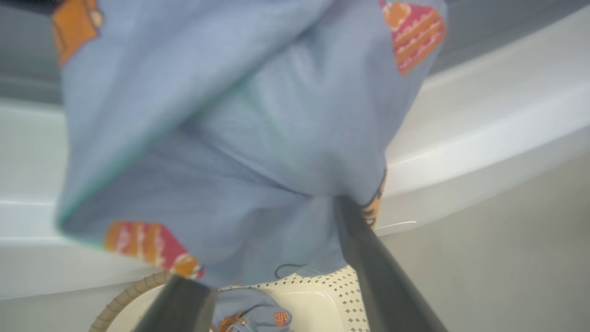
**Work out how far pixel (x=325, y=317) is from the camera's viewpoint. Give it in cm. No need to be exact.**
Around 30 cm

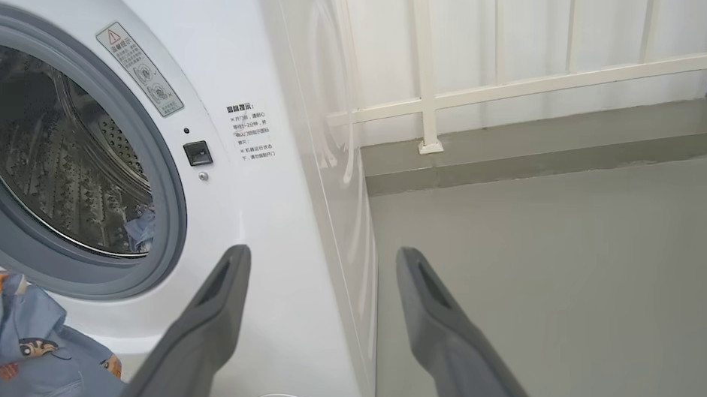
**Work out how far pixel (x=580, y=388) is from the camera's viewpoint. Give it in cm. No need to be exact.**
Around 51 cm

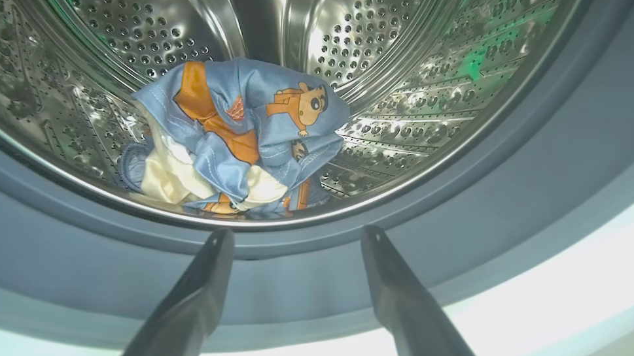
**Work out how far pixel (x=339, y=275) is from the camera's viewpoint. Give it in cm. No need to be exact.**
Around 20 cm

